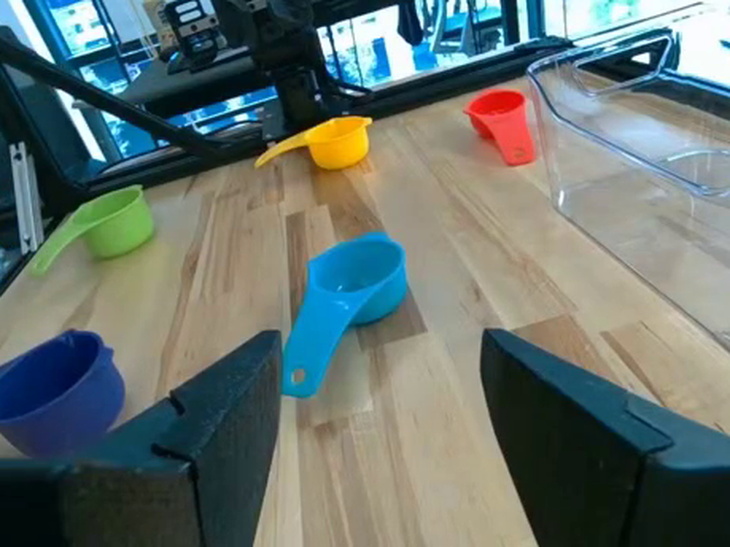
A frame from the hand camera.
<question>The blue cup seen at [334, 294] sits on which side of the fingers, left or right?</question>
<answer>To reach the blue cup seen at [334, 294], the hand has to go left.</answer>
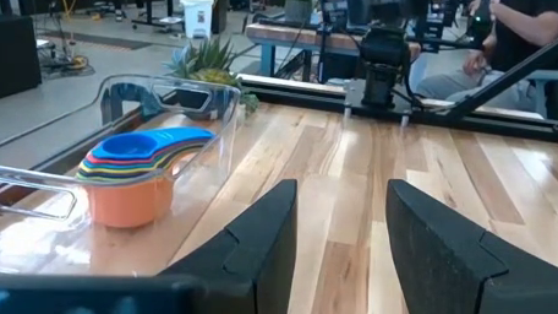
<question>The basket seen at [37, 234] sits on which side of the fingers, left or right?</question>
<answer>To reach the basket, the hand has to go left.</answer>
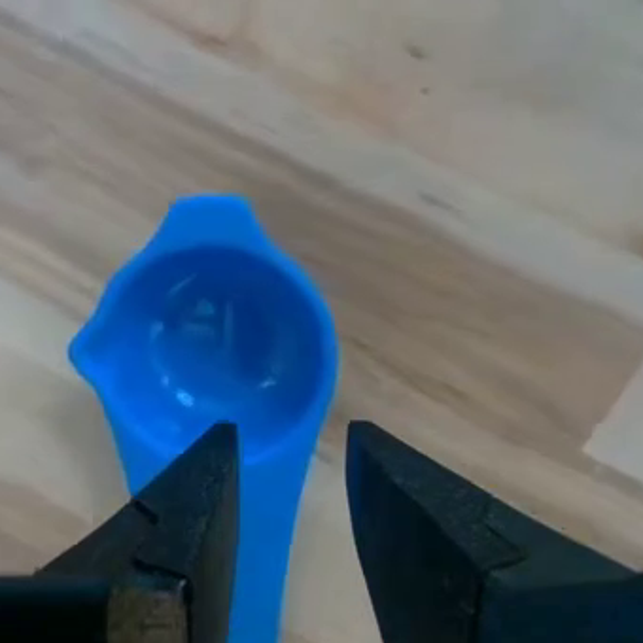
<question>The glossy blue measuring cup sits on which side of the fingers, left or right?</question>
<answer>To reach the glossy blue measuring cup, the hand has to go left.</answer>
